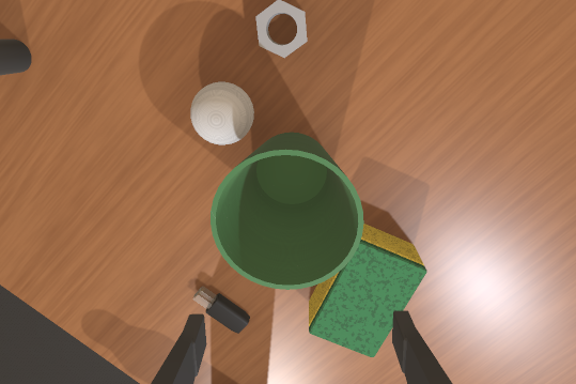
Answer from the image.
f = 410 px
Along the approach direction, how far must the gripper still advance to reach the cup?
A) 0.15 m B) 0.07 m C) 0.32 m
A) 0.15 m
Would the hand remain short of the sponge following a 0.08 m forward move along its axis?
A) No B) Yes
B) Yes
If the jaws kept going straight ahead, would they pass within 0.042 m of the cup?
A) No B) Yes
B) Yes
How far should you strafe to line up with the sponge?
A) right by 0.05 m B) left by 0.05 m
A) right by 0.05 m
